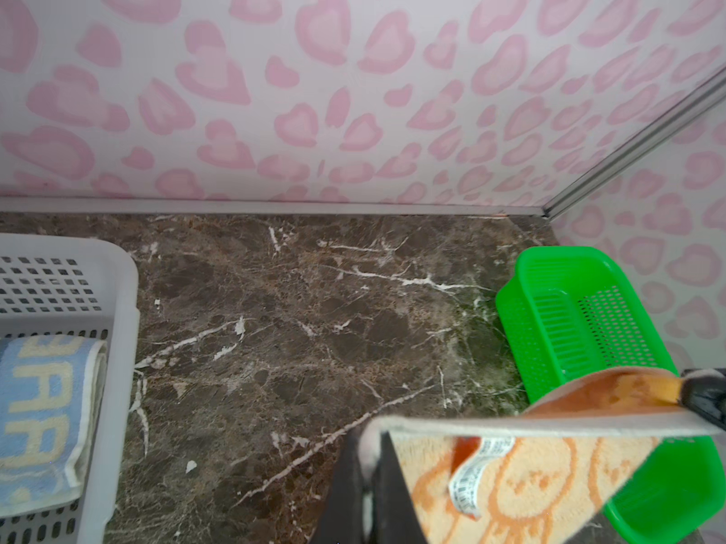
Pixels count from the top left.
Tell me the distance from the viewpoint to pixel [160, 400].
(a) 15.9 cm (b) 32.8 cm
b
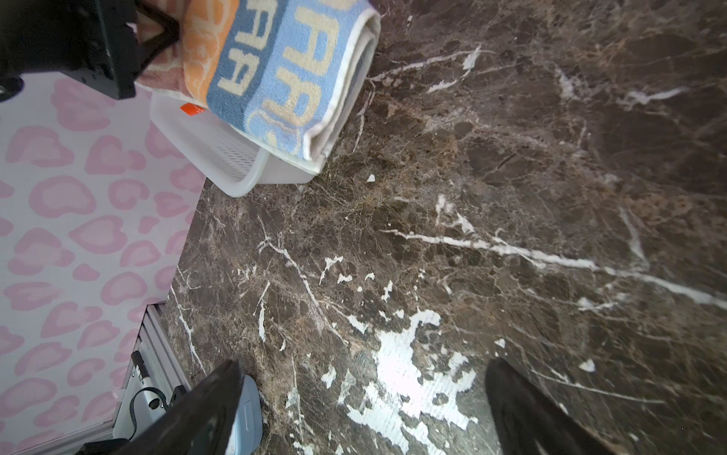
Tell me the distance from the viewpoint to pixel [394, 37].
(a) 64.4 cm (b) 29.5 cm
b
